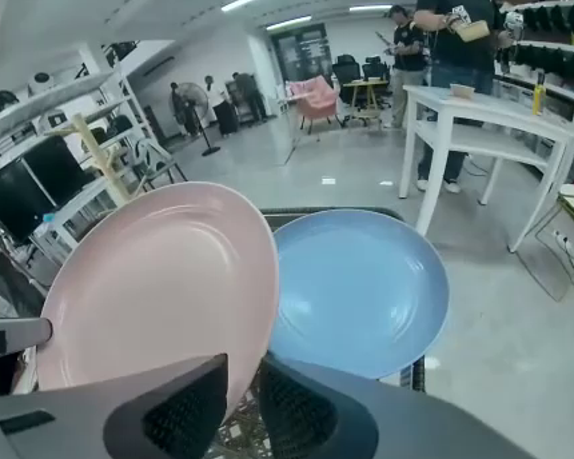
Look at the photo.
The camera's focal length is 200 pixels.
How far away from the viewer does pixel (223, 283) sit, in inches? A rough figure will do. Write numbers in words.
Answer:
Five inches.
How far away from the viewer does the pink plate near (155, 290) sit, in inches? A rough figure will do. Write numbers in words.
Answer:
Five inches.
How far away from the viewer does pixel (106, 298) sit, in inches? A rough figure will do. Write numbers in words.
Answer:
Five inches.
